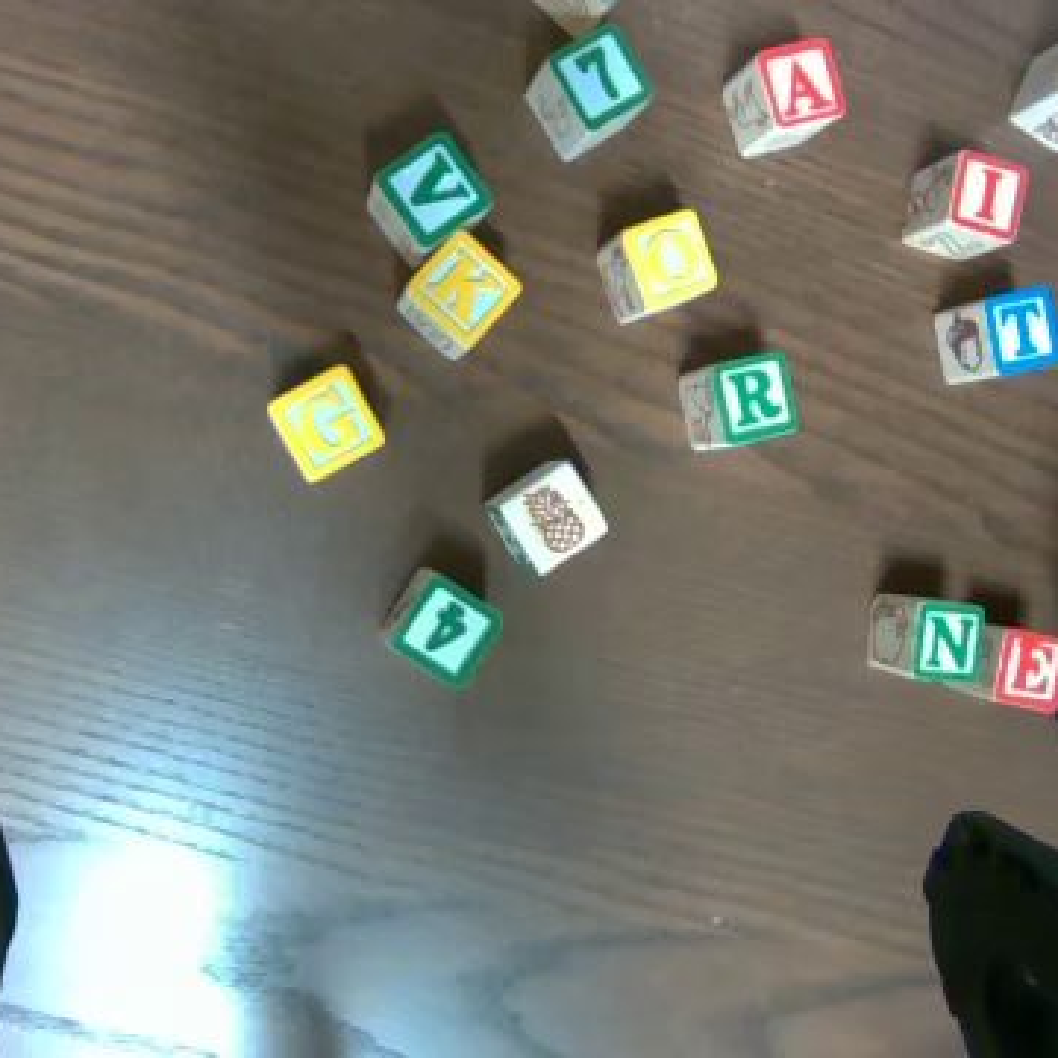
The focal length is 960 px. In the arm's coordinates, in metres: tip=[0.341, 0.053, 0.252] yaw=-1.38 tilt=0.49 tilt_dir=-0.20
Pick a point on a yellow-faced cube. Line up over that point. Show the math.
Yellow-faced cube: pixel (321, 412)
Going straight down, the gripper lands at: (316, 620)
Offset right in the image ≈ 0.000 m
Offset up in the image ≈ 0.071 m
Image right, in the arm's axes = (cos(yaw), sin(yaw)) = (cos(-1.38), sin(-1.38)) = (0.190, -0.982)
Image up, in the arm's axes = (-sin(yaw), cos(yaw)) = (0.982, 0.190)
Move = offset right × image right + offset up × image up = 0.000 × (0.190, -0.982) + 0.071 × (0.982, 0.190) = (0.070, 0.013) m
New position = tip + move = (0.341, 0.053) + (0.070, 0.013) = (0.411, 0.066) m
Distance to move = √(0.070² + 0.013²) = 0.071 m
Lined up before the move (within 0.02 m)? 0.071 ≥ 0.02, so no
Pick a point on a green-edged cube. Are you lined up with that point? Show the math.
Green-edged cube: pixel (439, 627)
Going straight down, the gripper lands at: (316, 620)
Offset right in the image ≈ 0.040 m
Offset up in the image ≈ 0.000 m
Image right, in the arm's axes = (cos(yaw), sin(yaw)) = (cos(-1.38), sin(-1.38)) = (0.190, -0.982)
Image up, in the arm's axes = (-sin(yaw), cos(yaw)) = (0.982, 0.190)
Move = offset right × image right + offset up × image up = 0.040 × (0.190, -0.982) + 0.000 × (0.982, 0.190) = (0.008, -0.039) m
New position = tip + move = (0.341, 0.053) + (0.008, -0.039) = (0.349, 0.014) m
Distance to move = √(0.008² + (-0.039)²) = 0.040 m
Lined up (within 0.02 m)? 0.040 ≥ 0.02, so no
